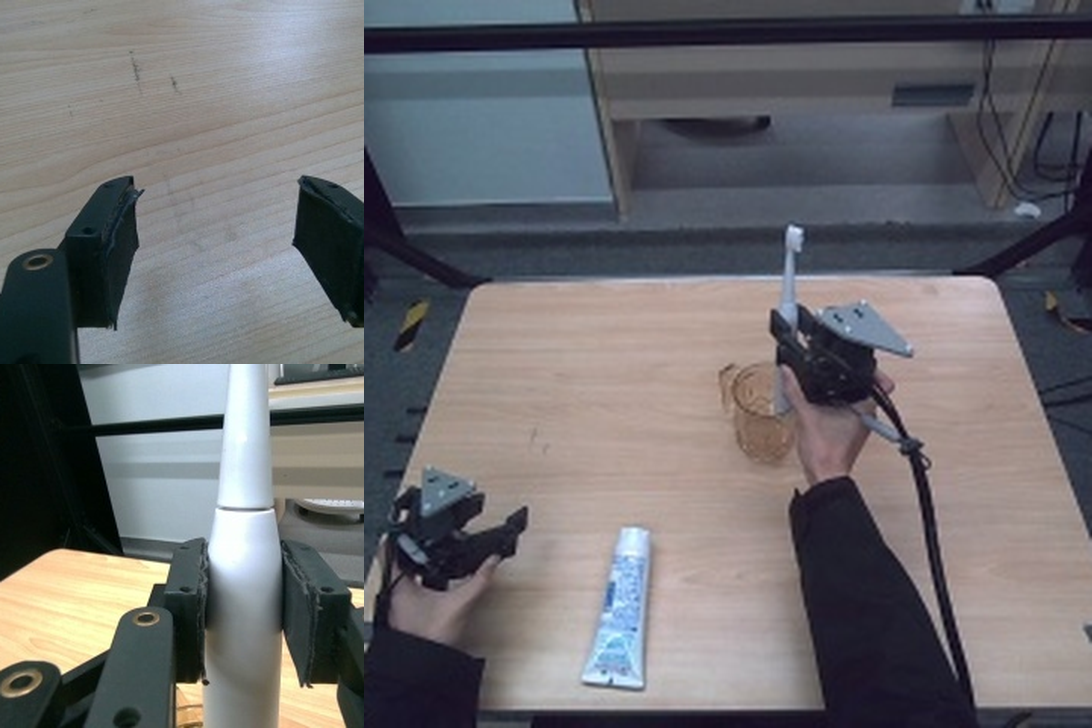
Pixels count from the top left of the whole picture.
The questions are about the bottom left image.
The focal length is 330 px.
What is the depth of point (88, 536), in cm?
155.5
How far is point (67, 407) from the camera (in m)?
1.344
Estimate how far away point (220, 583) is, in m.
0.094
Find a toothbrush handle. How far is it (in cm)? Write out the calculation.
Location: (243, 592)
Opposite edges: (207, 545), (279, 547)
Apparent size = √((279 - 207)² + (547 - 545)²) = 72 px
Real size ≈ 2.1 cm
Distance from the camera = focal length × real size / apparent size = 330 × 2.1 / 72 = 9.6 cm
